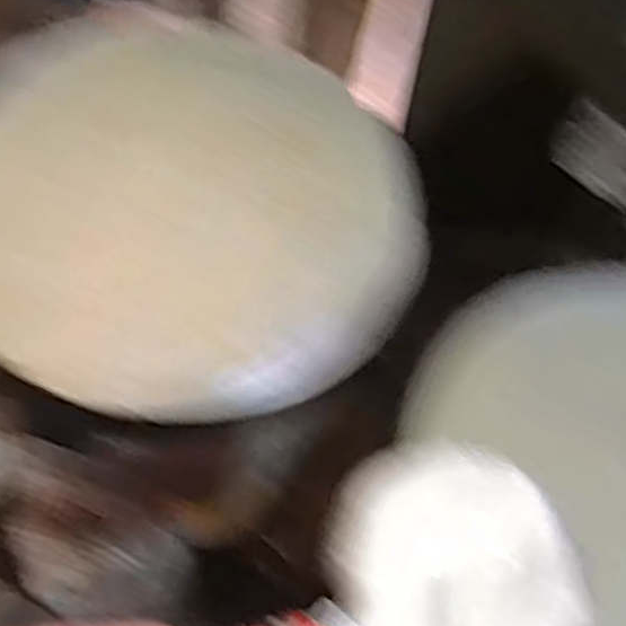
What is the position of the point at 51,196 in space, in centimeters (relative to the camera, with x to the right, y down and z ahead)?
(-23.4, -10.4, 72.8)

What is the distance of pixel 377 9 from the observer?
1.797m

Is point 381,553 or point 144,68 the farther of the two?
point 144,68

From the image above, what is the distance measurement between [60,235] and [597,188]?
1.673 feet

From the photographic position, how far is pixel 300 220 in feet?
2.334

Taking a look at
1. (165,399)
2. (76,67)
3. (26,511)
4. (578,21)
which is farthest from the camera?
(578,21)

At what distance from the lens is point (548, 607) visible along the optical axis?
0.364 m

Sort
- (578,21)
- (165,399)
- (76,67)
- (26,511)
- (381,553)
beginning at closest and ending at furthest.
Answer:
(381,553) < (165,399) < (76,67) < (26,511) < (578,21)

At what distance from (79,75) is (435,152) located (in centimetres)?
80.6

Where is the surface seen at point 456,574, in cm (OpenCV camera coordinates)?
(6.3, 11.5, 36.5)

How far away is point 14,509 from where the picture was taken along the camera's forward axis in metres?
1.010

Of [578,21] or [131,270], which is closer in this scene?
[131,270]

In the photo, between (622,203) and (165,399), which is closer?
(165,399)

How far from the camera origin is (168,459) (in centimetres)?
76.3

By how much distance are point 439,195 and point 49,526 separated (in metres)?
0.850

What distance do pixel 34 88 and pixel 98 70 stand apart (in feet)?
0.205

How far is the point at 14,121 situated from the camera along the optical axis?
0.755 metres

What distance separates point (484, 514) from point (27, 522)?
790 mm

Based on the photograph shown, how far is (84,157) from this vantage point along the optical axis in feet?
2.424

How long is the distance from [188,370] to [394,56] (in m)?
1.353

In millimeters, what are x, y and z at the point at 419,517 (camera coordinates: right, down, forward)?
(48, 92, 377)

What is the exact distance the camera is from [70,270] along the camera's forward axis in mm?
700

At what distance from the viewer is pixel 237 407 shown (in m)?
0.636
